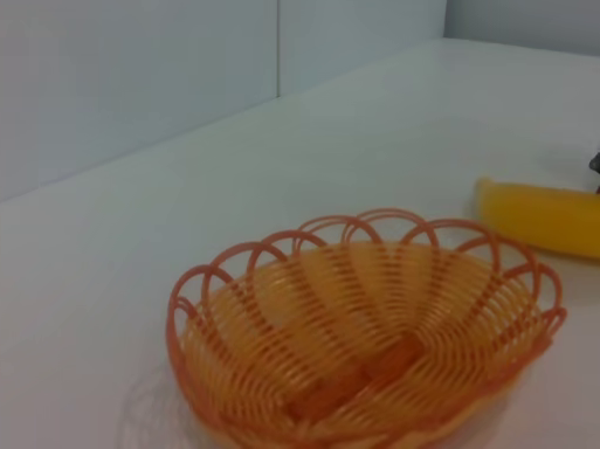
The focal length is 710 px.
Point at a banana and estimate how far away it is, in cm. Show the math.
Pixel: (540, 218)
Opposite edges: (534, 246), (542, 187)
Size in the image = √((542 − 534)² + (246 − 187)²) = 60 px
True size ≈ 3.7 cm
Distance = focal length × true size ÷ size in the image = 710 × 3.7 ÷ 60 = 43.8 cm
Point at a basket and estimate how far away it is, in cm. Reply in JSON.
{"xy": [366, 357], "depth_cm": 31.6}
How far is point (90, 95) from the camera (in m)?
0.513
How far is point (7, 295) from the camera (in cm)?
38.8
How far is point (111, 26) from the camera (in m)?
0.511
